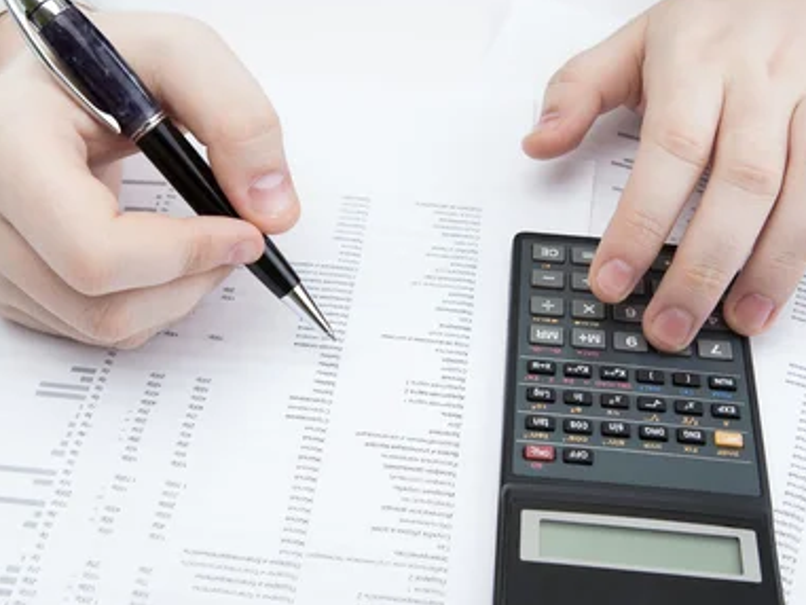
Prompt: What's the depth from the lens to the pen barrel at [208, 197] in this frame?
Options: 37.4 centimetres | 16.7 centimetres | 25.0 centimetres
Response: 37.4 centimetres

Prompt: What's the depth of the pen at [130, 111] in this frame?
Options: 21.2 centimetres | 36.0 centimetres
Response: 36.0 centimetres

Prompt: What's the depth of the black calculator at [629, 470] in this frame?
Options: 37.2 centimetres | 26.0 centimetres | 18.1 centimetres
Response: 37.2 centimetres

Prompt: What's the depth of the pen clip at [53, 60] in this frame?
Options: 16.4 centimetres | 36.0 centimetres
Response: 36.0 centimetres

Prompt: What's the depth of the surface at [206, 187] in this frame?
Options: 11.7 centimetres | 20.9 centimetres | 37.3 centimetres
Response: 37.3 centimetres

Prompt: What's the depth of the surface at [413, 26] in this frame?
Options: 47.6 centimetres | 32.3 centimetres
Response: 47.6 centimetres

